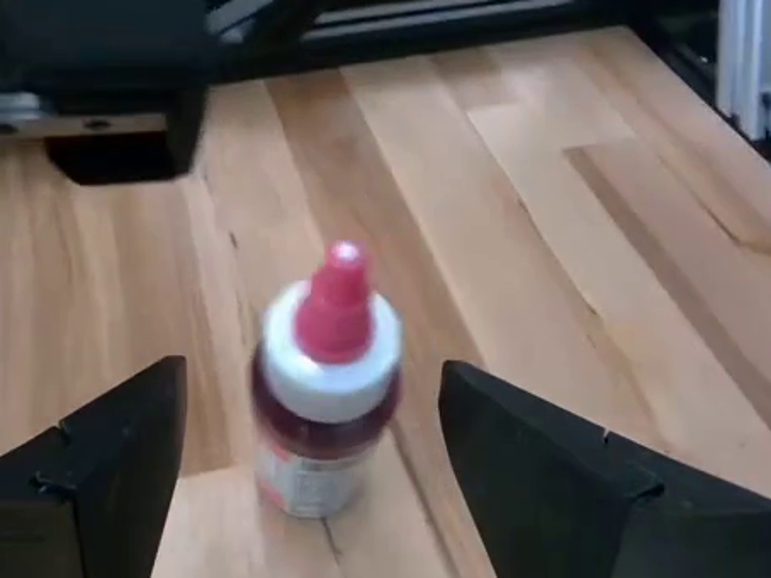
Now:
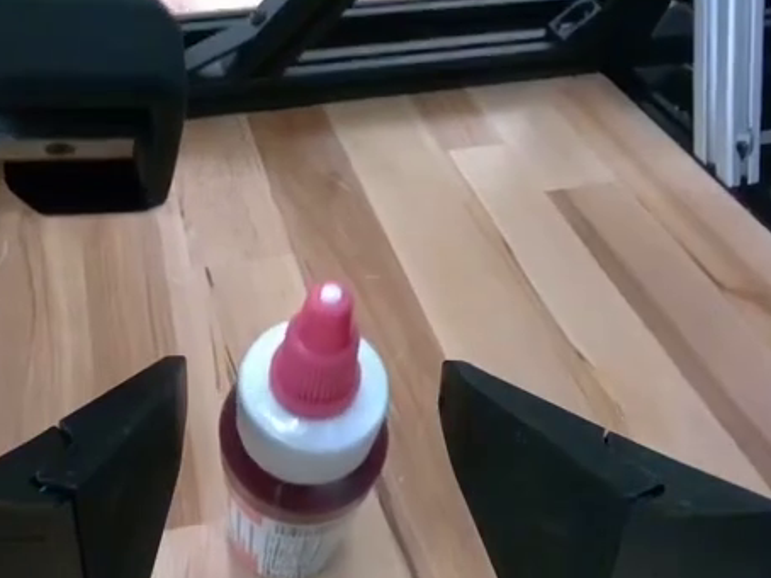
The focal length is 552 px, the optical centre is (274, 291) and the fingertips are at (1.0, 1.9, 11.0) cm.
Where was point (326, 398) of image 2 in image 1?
[345, 345]
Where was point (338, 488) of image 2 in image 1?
[358, 427]
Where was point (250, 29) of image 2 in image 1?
out of view
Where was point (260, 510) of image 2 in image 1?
[286, 448]
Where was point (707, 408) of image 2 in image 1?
[717, 361]
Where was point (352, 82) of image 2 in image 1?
[369, 43]
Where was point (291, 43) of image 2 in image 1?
[308, 6]
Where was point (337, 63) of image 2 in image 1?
[353, 25]
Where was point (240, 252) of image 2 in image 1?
[262, 216]
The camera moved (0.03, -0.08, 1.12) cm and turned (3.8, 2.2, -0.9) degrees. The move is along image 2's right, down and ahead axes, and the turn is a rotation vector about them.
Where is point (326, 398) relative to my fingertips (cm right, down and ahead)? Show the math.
Same point in image 1: (345, 345)
Lens distortion: small
With the camera's turn undone = (345, 345) rotated by (-3.8, -2.2, 0.9) degrees = (323, 383)
Shift in y = 383 − 398 = -15 px
Pixels from centre = 383 − 291 = 92 px
Depth = (focal length × move down − pixels from centre × move ahead) / shift = (552 × (-0.08) − 92 × 1.12) / (-15) = (-44.16 − 103.04) / (-15) = -147.2 / (-15) = 9.8 cm
Right of the camera = (x − centre x) × depth / focal length = (326 − 274) × 9.8 / 552 = 0.9 cm
Down from the camera = (y − centre y) × depth / focal length = (398 − 291) × 9.8 / 552 = 1.9 cm
Offset = (right, down, depth) − fingertips = (0.9, 1.9, 9.8) − (1.0, 1.9, 11.0) = (-0.1, 0.0, -1.2) cm
Between the fingers? yes
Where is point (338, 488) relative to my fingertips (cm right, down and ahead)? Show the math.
Same point in image 1: (358, 427)
Lens distortion: small
With the camera's turn undone = (358, 427) rotated by (-3.8, -2.2, 0.9) degrees = (335, 467)
Shift in y = 467 − 488 = -21 px
Pixels from centre = 467 − 291 = 176 px
Depth = (focal length × move down − pixels from centre × move ahead) / shift = (552 × (-0.08) − 176 × 1.12) / (-21) = (-44.16 − 197.12) / (-21) = -241.28 / (-21) = 11.5 cm
Right of the camera = (x − centre x) × depth / focal length = (338 − 274) × 11.5 / 552 = 1.3 cm
Down from the camera = (y − centre y) × depth / focal length = (488 − 291) × 11.5 / 552 = 4.1 cm
Offset = (right, down, depth) − fingertips = (1.3, 4.1, 11.5) − (1.0, 1.9, 11.0) = (0.3, 2.2, 0.5) cm
Between the fingers? no
